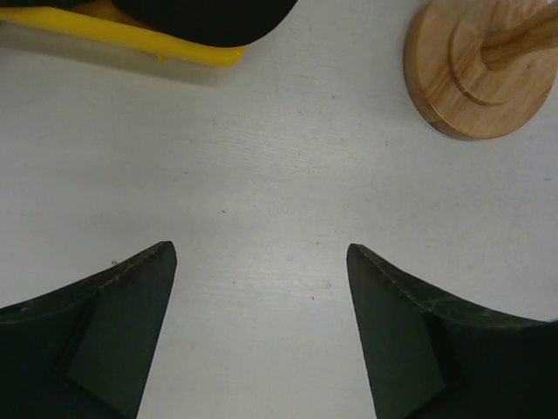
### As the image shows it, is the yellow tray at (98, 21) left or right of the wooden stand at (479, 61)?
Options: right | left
left

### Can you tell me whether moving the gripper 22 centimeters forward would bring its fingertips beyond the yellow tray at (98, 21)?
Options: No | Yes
Yes

